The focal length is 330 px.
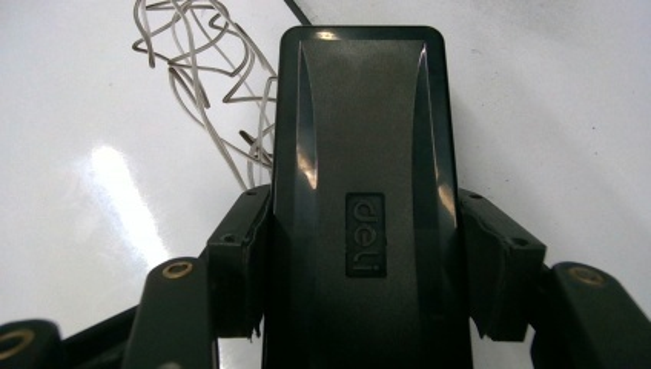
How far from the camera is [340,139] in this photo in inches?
3.17

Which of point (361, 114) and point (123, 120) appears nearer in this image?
point (361, 114)

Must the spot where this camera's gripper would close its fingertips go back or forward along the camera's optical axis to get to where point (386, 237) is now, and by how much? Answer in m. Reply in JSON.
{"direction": "back", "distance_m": 0.038}

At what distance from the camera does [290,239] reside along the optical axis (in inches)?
2.98

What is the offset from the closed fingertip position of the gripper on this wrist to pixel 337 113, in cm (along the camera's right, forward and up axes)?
(-0.6, -3.1, 2.4)

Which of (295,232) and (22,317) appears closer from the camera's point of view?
(295,232)

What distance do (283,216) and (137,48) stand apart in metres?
0.105

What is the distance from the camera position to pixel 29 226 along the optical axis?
0.114m

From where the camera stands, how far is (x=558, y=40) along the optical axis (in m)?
0.139

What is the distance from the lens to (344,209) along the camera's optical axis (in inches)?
3.02

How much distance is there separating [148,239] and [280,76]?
0.073m

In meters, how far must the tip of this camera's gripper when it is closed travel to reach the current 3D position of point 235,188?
0.041

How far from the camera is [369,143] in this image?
0.261 feet

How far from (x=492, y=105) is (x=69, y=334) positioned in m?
0.169

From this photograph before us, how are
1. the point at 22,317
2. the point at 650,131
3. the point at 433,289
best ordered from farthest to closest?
the point at 650,131, the point at 22,317, the point at 433,289

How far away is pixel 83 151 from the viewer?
0.121m

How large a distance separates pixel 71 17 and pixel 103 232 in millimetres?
92

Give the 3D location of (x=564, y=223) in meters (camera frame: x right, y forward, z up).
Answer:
(0.087, 0.120, -0.014)

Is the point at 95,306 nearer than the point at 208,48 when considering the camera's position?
Yes

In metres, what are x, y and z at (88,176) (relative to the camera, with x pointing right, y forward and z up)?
(-0.085, 0.119, 0.003)

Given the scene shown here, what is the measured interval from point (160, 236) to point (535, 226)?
132 millimetres

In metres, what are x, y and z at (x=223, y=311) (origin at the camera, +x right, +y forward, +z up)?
(-0.020, 0.065, -0.025)

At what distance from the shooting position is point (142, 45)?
132 mm

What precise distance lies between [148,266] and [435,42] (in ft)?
0.365

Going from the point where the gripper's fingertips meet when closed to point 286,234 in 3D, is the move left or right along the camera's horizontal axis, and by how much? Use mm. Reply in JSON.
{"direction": "left", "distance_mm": 18}

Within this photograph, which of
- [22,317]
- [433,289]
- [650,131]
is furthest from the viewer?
[650,131]

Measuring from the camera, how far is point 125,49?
0.432ft
